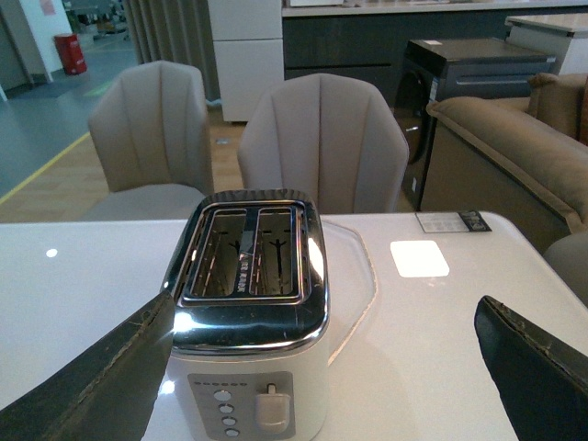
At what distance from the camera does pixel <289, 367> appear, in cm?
28.2
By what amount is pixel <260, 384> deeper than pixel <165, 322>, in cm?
19.6
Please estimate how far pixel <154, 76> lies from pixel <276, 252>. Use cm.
116.2
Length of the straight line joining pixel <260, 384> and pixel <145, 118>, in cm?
132.6
